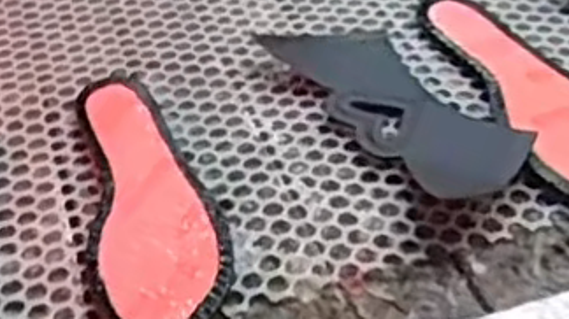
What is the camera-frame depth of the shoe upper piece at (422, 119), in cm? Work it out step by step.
Edge pixels: (254, 35), (490, 194)
Actual size parallel to the image plane ≈ 18.5 cm
Size in pixels = √((490 - 254)² + (194 - 35)²) = 285 px
Focal length ≈ 990 px
Distance from the camera = focal length × actual size / size in pixels = 990 × 18.5 / 285 = 64.3 cm
